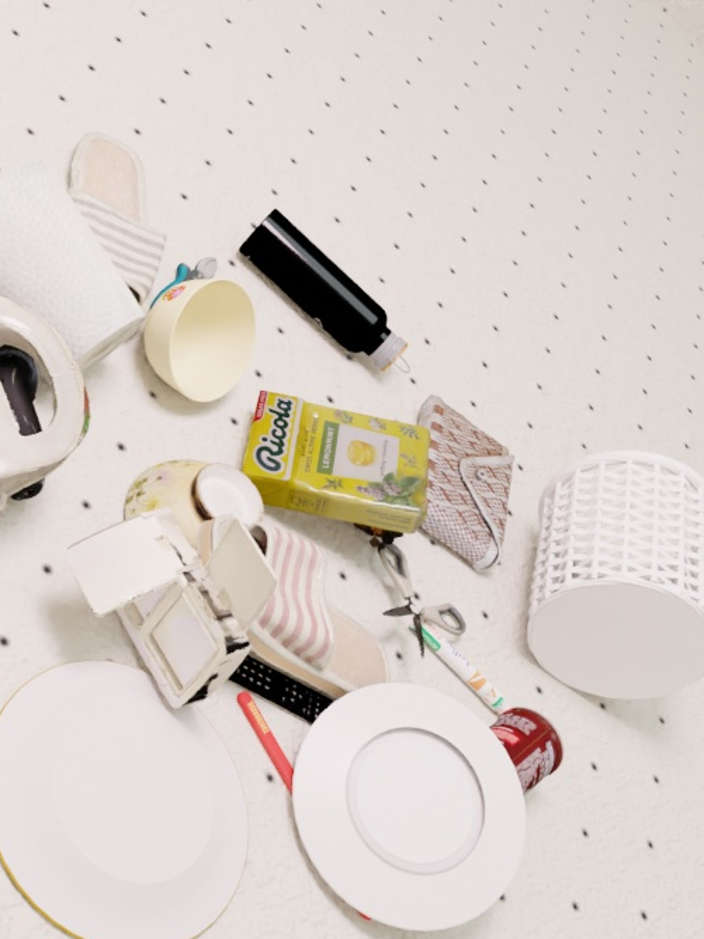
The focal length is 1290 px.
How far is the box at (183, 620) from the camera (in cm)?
98.6
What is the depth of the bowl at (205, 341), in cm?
123.8
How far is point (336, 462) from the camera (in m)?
1.221
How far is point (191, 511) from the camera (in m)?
1.114
